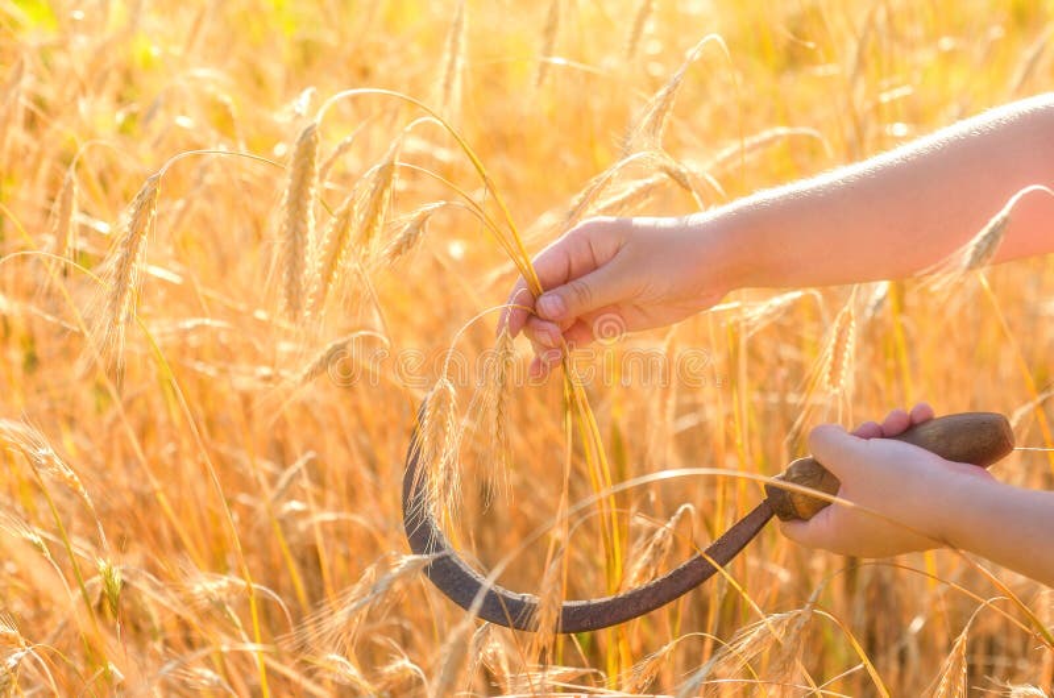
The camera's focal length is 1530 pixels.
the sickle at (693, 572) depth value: 0.86 m
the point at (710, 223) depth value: 0.93 m
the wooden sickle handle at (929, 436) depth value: 0.85 m
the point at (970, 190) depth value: 0.92 m
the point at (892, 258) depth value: 0.94 m
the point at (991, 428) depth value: 0.83 m
